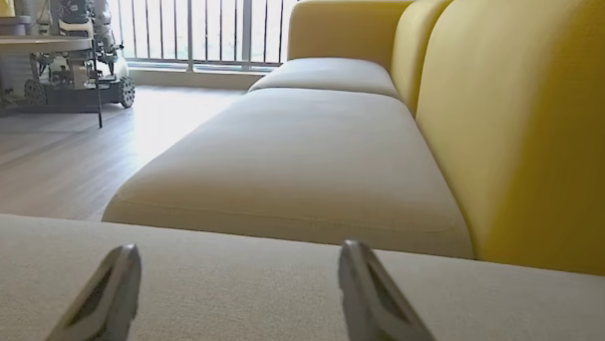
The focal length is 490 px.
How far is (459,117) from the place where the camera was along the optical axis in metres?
0.993

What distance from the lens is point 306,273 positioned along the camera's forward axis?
452mm

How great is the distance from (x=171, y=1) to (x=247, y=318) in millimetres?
3841

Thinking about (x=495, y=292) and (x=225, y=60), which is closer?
(x=495, y=292)

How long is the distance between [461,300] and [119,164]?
1769mm

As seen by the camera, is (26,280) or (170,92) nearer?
(26,280)

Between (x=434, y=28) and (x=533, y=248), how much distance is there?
3.773ft

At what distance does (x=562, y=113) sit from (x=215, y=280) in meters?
0.437

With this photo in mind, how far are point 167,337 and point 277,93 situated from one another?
4.214ft

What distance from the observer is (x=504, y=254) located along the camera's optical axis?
0.675 metres

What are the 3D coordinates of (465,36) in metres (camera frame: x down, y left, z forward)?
(-0.268, -0.324, 1.050)

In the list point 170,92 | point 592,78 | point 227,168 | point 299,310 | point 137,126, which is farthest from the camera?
point 170,92

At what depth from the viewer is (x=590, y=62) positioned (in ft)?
1.901

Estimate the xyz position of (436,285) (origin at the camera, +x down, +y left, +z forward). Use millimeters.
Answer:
(101, -115, 453)

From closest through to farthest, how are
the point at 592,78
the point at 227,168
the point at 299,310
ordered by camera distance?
1. the point at 299,310
2. the point at 592,78
3. the point at 227,168

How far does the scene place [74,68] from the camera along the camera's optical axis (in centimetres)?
285.7

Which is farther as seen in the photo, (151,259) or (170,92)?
(170,92)

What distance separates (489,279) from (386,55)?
2342 mm

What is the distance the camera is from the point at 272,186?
776 millimetres

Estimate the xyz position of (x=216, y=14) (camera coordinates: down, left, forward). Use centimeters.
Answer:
(-121.4, 66.3, 382.1)

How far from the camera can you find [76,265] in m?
0.433

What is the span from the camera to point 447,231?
27.90 inches

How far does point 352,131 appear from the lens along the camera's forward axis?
1119 mm
